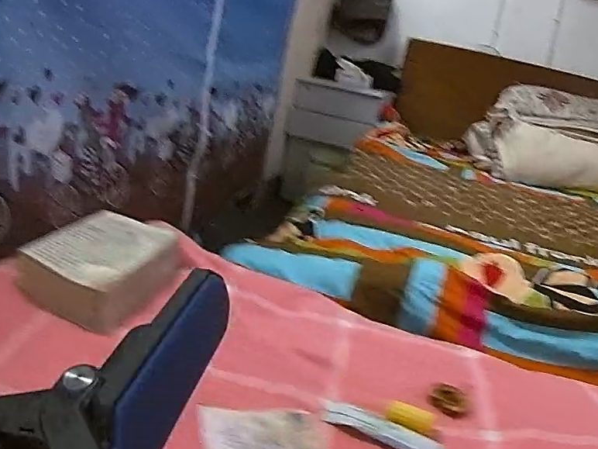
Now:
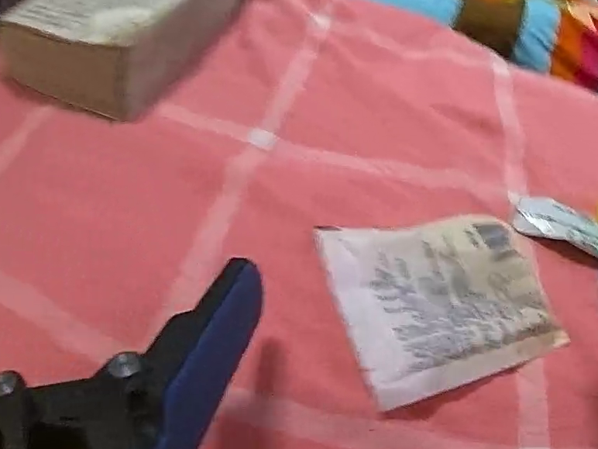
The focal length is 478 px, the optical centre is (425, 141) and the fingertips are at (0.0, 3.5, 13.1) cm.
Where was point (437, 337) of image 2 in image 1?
out of view
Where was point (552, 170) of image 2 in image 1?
[360, 387]
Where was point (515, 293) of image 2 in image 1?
[305, 447]
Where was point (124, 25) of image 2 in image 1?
[99, 276]
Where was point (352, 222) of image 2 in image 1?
[217, 403]
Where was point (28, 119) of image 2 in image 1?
[35, 317]
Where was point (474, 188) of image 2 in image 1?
[299, 395]
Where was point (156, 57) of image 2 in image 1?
[119, 300]
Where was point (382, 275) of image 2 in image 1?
[228, 429]
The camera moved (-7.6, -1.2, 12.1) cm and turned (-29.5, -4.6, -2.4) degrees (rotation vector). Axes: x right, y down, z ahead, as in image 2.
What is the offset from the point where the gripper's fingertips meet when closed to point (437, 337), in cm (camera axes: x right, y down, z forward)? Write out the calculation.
Match in image 1: out of view, so can't triangulate
Depth by eye ≈ 12.2 cm
Right of the camera ≈ 0.3 cm
Down from the camera ≈ 5.3 cm
From the fingertips = (right, down, depth) − fingertips = (0.3, 5.3, 12.2) − (0.0, 3.5, 13.1) = (0.3, 1.8, -0.9) cm
Between the fingers? maybe
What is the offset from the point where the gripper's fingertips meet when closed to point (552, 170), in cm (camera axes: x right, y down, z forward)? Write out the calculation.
Match in image 1: (360, 387)
Lens distortion: too large to triangulate
Depth by eye ≈ 20.2 cm
Right of the camera ≈ 5.5 cm
Down from the camera ≈ 1.3 cm
From the fingertips = (right, down, depth) − fingertips = (5.5, 1.3, 20.2) − (0.0, 3.5, 13.1) = (5.5, -2.2, 7.1) cm
Between the fingers? no
